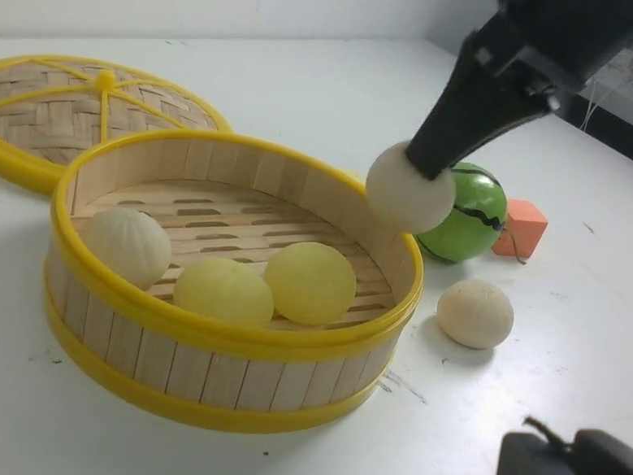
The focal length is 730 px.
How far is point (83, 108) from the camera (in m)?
0.56
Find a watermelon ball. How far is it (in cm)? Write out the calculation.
Location: (466, 234)
Opposite edges: (444, 259), (491, 174)
Apparent size = √((491 − 444)² + (259 − 174)²) = 97 px
Actual size ≈ 7.2 cm
Depth = focal length × actual size / apparent size = 730 × 7.2 / 97 = 54.2 cm
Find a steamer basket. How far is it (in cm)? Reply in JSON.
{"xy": [241, 198], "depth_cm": 52.9}
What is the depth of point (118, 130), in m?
0.56
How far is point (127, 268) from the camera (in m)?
0.39
